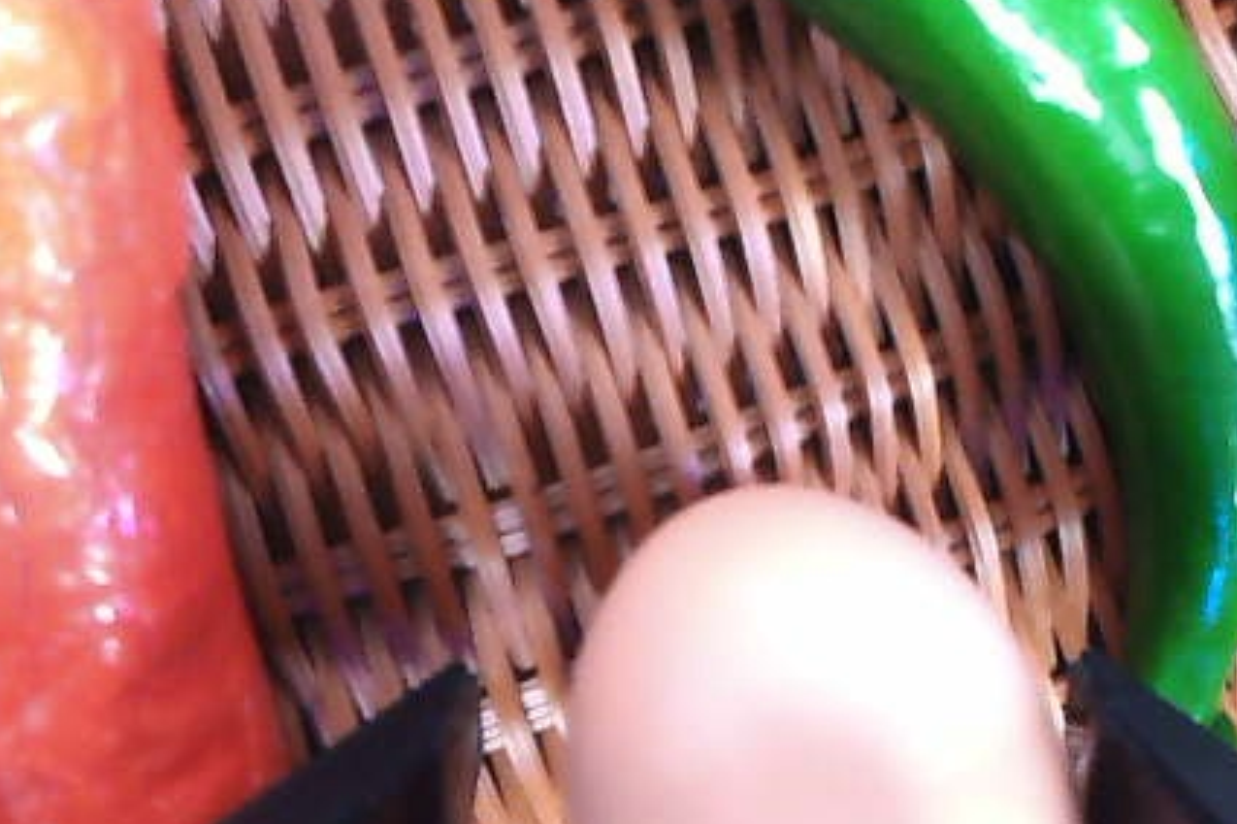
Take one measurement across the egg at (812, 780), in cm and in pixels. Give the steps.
Physical span ≈ 4.1 cm
Endpoints: (569, 780), (1066, 780)
Apparent span = 1066 - 569 = 497 px
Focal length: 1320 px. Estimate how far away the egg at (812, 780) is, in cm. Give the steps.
Distance = focal length * physical span / apparent span = 1320 * 4.1 / 497 = 10.9 cm
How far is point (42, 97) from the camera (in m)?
0.093
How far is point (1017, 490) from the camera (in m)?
0.147
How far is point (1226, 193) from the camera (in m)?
0.120
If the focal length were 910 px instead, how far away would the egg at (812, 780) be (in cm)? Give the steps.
Distance = focal length * physical span / apparent span = 910 * 4.1 / 497 = 7.5 cm
